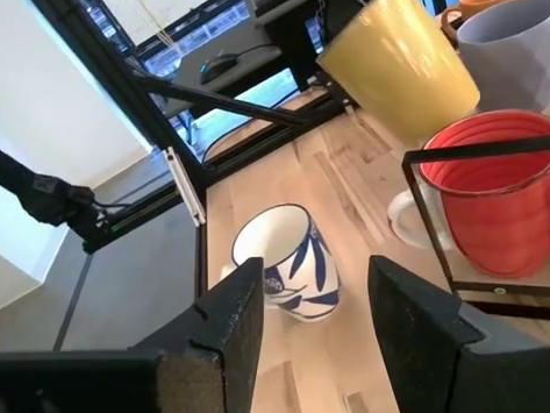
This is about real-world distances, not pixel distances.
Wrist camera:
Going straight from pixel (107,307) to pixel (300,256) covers 90 inches.
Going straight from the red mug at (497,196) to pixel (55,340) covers 106 inches.
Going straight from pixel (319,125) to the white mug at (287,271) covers 17 inches.
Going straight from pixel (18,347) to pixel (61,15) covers 104 inches.
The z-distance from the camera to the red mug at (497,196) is 8 inches.
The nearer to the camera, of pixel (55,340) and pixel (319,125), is pixel (319,125).
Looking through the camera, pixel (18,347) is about 97 inches away.
